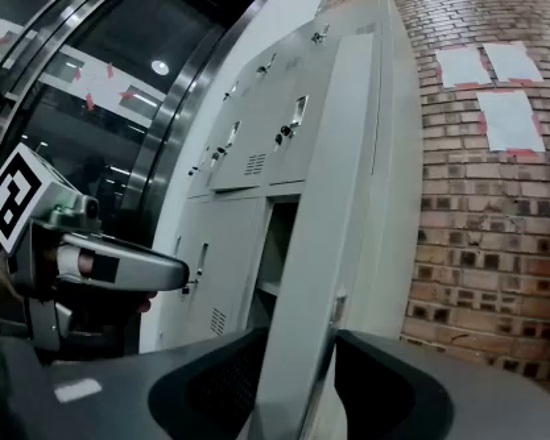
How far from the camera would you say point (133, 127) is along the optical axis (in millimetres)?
953

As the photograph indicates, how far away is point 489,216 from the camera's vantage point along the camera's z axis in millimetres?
393

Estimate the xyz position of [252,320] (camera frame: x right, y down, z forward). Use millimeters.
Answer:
(-56, 229, 425)

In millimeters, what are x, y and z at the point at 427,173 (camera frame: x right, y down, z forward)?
(530, -178, 573)

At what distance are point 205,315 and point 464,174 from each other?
3.099 ft

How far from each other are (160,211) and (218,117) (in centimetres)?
54.0

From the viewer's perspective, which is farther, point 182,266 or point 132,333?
point 132,333

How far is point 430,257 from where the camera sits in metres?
0.50

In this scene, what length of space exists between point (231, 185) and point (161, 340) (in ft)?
2.58

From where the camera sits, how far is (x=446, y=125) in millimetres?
553

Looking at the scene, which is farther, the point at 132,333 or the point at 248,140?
the point at 132,333

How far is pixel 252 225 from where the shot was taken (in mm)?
499

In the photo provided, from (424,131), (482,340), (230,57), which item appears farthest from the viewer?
(230,57)

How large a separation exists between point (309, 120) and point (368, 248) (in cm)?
34.9

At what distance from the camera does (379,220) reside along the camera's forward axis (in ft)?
0.90

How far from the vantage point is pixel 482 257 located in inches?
15.19

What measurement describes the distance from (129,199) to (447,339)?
4.766 ft

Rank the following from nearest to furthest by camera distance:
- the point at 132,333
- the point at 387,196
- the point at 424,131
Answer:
the point at 387,196 → the point at 424,131 → the point at 132,333

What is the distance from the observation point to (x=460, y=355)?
0.34m

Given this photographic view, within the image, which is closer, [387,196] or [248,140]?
[387,196]

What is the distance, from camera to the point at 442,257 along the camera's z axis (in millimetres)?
473

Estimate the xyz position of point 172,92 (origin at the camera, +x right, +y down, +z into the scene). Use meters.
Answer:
(-0.627, -0.754, 1.054)

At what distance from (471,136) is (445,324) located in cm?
65.4
